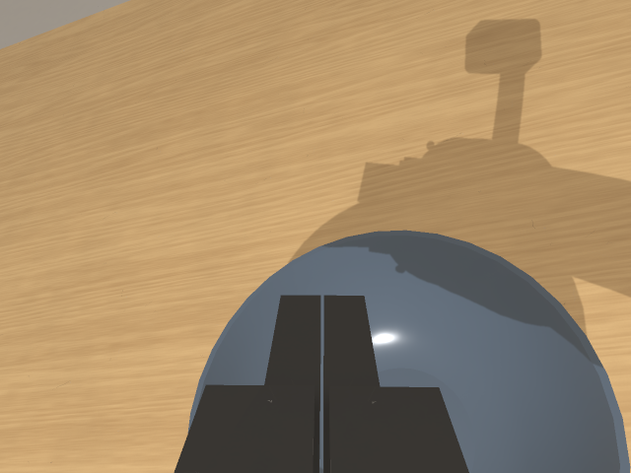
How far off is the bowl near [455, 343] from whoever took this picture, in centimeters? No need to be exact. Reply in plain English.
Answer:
From the viewpoint of this photo, the bowl near [455, 343] is 25 cm away.
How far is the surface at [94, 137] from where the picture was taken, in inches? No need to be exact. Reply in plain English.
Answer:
The surface at [94, 137] is at a depth of 20 in.
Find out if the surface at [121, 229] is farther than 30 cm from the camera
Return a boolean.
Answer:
true
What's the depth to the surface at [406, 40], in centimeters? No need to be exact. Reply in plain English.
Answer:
From the lens, the surface at [406, 40] is about 41 cm away.
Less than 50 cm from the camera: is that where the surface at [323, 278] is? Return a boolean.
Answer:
true
